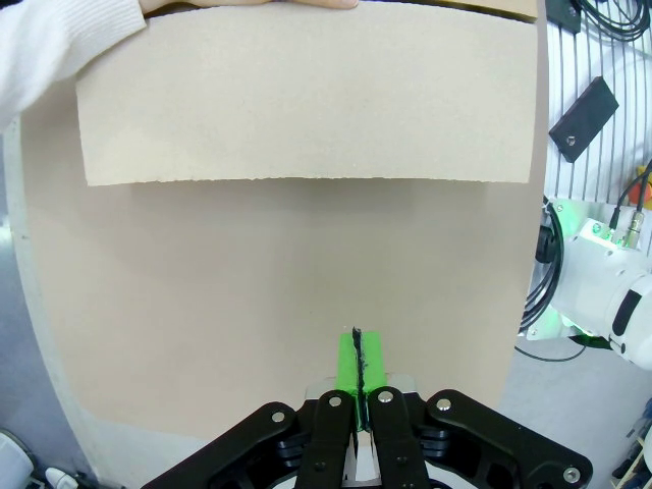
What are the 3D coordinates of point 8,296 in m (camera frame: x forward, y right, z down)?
(1.374, -1.608, 0.248)

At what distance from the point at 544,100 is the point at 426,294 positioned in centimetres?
24.2

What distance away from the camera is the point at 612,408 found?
3.457ft

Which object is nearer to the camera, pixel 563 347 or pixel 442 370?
pixel 442 370

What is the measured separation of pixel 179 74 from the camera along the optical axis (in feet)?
0.641

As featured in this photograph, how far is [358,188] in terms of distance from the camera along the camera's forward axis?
34.1 cm

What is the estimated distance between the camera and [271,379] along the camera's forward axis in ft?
1.325

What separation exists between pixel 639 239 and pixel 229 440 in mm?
626

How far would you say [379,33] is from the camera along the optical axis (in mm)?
186

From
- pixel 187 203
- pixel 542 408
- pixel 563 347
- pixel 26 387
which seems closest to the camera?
pixel 187 203

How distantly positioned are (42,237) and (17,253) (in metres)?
1.454

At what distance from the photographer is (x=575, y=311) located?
17.75 inches

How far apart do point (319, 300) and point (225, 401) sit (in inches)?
7.22

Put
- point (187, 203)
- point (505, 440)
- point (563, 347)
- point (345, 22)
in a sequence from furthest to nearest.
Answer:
point (563, 347) → point (187, 203) → point (345, 22) → point (505, 440)

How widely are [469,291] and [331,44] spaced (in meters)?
0.288

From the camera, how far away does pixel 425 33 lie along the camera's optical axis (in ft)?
0.609

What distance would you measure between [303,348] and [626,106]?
63.8 cm

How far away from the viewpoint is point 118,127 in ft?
0.682

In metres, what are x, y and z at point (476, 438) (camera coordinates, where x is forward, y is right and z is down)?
(0.087, 0.042, 0.053)

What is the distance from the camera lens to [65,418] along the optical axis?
1583 mm

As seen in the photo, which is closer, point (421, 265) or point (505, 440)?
point (505, 440)

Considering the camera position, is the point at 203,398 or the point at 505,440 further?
the point at 203,398

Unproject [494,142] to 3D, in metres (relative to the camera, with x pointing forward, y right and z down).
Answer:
(0.206, 0.107, -0.066)
